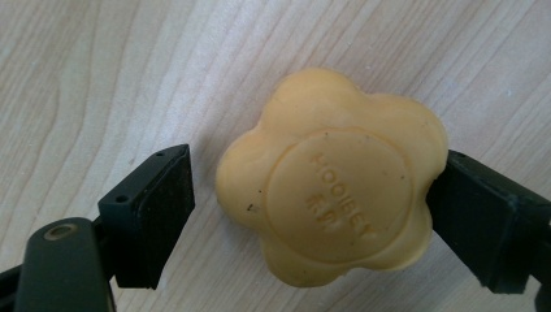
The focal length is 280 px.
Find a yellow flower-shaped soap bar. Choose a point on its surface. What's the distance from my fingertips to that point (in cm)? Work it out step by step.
Where the fingertips would meet: pixel (300, 161), depth: about 11.2 cm
Yellow flower-shaped soap bar: pixel (326, 174), depth: about 7.0 cm
Ahead = object depth - fingertip depth = 7.0 - 11.2 = -4.2 cm
Right of the fingertips: about 0.3 cm
Down from the fingertips: about 0.3 cm
Total distance = sqrt(ahead^2 + right^2 + down^2) = sqrt((-4.2)^2 + 0.3^2 + 0.3^2) = 4.2 cm
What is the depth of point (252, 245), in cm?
11.5
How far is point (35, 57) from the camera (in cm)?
9.9
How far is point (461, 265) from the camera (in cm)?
11.3
